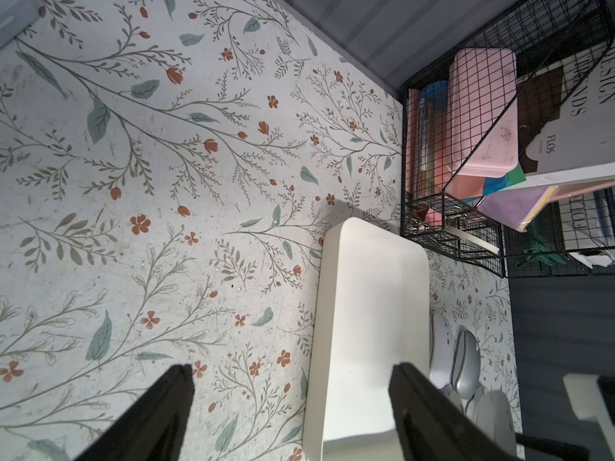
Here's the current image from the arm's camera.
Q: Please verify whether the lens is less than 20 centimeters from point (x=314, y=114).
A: Nope.
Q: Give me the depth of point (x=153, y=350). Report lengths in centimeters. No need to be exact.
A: 22 centimeters.
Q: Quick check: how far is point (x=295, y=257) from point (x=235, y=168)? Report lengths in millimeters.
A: 122 millimeters.
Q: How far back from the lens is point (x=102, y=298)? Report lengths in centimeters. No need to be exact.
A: 20 centimeters.
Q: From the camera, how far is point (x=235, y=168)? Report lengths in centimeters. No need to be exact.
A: 29 centimeters.
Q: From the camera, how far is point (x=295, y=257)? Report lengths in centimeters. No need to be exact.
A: 32 centimeters.
